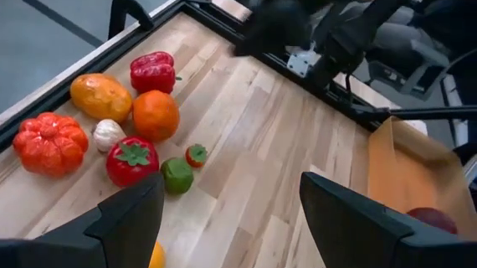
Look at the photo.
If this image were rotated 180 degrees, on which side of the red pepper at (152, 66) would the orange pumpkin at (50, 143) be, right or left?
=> right
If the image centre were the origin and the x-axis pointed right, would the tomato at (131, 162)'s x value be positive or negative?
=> negative
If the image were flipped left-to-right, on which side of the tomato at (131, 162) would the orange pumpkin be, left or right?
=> right
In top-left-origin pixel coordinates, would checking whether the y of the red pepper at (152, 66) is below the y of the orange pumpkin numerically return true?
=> yes
